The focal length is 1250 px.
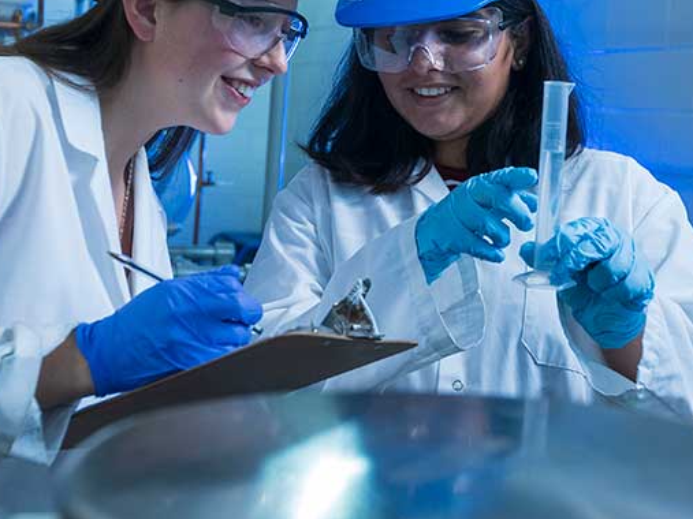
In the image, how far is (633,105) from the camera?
306 cm

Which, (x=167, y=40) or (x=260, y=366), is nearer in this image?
(x=260, y=366)

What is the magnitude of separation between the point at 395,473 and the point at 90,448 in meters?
0.10

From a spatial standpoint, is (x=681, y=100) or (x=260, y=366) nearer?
(x=260, y=366)

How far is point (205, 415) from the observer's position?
1.49 feet

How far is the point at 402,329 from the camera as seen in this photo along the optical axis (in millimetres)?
1697

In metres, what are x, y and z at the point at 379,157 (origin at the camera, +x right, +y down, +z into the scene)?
(0.05, -0.17, 2.05)

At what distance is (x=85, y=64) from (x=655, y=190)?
3.06 ft

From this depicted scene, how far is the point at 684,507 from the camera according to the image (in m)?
0.38

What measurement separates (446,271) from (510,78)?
1.39 ft

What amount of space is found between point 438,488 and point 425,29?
62.1 inches

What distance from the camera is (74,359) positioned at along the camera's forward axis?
4.22 feet

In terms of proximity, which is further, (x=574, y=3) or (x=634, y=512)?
(x=574, y=3)

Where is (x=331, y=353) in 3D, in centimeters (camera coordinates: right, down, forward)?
(-1, 8, 113)

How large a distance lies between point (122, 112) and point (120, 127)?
20 millimetres

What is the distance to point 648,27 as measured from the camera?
298cm

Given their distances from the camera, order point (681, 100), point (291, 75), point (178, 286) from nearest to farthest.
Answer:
1. point (178, 286)
2. point (681, 100)
3. point (291, 75)

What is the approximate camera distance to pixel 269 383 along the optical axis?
1165 mm

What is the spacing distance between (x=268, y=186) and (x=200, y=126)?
2337 millimetres

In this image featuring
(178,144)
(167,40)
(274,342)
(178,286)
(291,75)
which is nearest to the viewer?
(274,342)

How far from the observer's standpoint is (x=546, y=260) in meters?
1.52

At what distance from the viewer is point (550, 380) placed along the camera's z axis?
6.08 ft

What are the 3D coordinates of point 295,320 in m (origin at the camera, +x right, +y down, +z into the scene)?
(-0.07, 0.09, 1.81)
